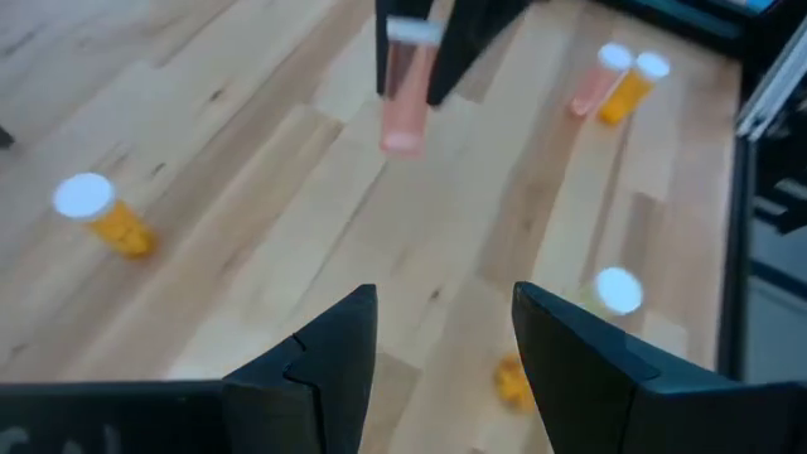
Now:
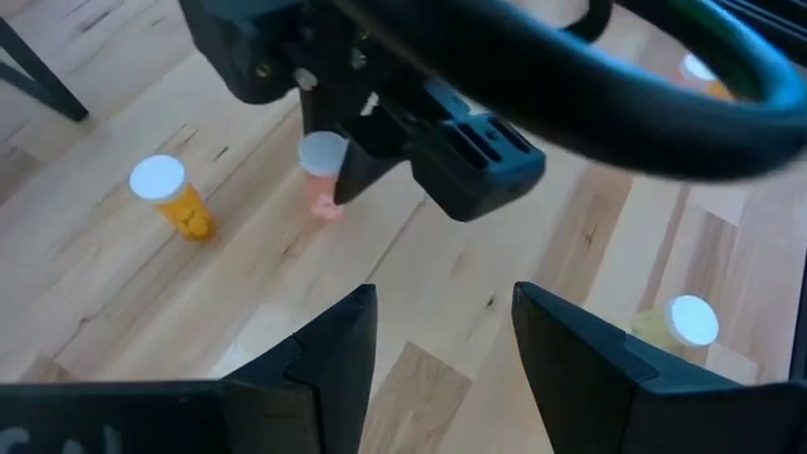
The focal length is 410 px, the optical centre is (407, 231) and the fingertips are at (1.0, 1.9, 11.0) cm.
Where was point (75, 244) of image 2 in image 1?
[2, 272]
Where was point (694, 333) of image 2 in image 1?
[618, 302]
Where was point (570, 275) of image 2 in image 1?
[512, 260]
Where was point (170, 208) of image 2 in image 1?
[102, 227]
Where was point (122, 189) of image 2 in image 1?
[50, 212]
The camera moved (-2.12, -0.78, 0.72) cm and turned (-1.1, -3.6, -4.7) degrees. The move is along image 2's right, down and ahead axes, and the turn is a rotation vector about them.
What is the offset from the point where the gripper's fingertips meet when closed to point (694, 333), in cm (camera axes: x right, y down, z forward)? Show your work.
Match in image 1: (618, 302)
Lens distortion: small
With the camera's turn undone = (618, 302) rotated by (1.1, 3.6, 4.7) degrees = (644, 315)
Shift in x = 644 - 694 = -50 px
Pixels from centre = 644 - 407 = 237 px
Depth = (focal length * move right - pixels from centre * move ahead) / shift = (410 * (-2.12) - 237 * 0.72) / (-50) = (-869.2 - 170.64) / (-50) = -1039.84 / (-50) = 20.8 cm
Right of the camera ≈ 14.7 cm
Down from the camera ≈ 5.3 cm
Offset = (right, down, depth) - fingertips = (14.7, 5.3, 20.8) - (1.0, 1.9, 11.0) = (13.7, 3.4, 9.8) cm
Would the fingertips close on that exact spot? no
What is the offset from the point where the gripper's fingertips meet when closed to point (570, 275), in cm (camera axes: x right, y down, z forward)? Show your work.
Match in image 1: (512, 260)
Lens distortion: small
With the camera's turn undone = (512, 260) rotated by (1.1, 3.6, 4.7) degrees = (537, 262)
Shift in x = 537 - 570 = -33 px
Pixels from centre = 537 - 407 = 130 px
Depth = (focal length * move right - pixels from centre * move ahead) / shift = (410 * (-2.12) - 130 * 0.72) / (-33) = (-869.2 - 93.6) / (-33) = -962.8 / (-33) = 29.2 cm
Right of the camera = (x - centre x) * depth / focal length = (570 - 407) * 29.2 / 410 = 11.6 cm
Down from the camera = (y - centre y) * depth / focal length = (275 - 231) * 29.2 / 410 = 3.1 cm
Offset = (right, down, depth) - fingertips = (11.6, 3.1, 29.2) - (1.0, 1.9, 11.0) = (10.6, 1.2, 18.2) cm
Would the fingertips close on that exact spot? no
